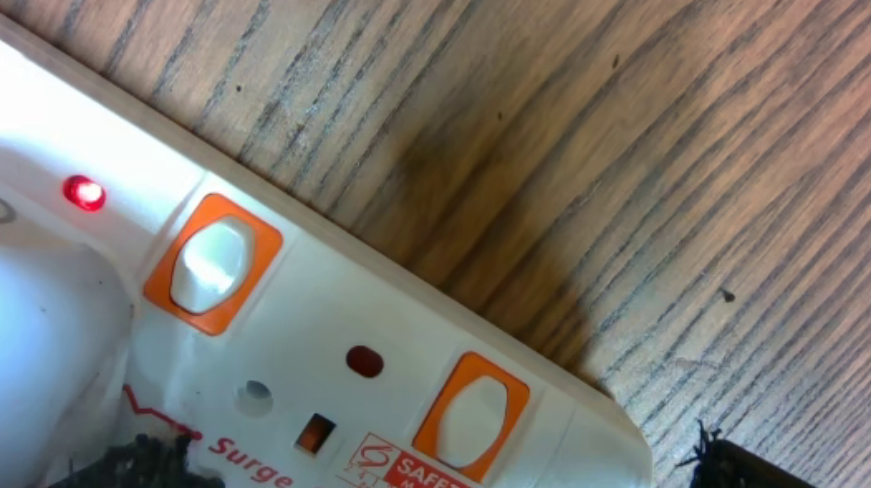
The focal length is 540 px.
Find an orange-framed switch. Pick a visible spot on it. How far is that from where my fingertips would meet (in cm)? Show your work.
Where the fingertips would meet: at (438, 467), depth ~ 9.5 cm
Orange-framed switch: at (482, 399), depth ~ 10.2 cm
Ahead = object depth - fingertip depth = 10.2 - 9.5 = 0.7 cm
Right of the fingertips ~ 0.8 cm
Down from the fingertips ~ -1.0 cm
Distance = sqrt(ahead**2 + right**2 + down**2) = sqrt(0.7**2 + 0.8**2 + (-1.0)**2) = 1.5 cm
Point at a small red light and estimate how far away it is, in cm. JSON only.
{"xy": [85, 192], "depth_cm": 9.0}
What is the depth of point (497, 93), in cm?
10.9
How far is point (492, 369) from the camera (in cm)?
10.3
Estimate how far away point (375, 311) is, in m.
0.099
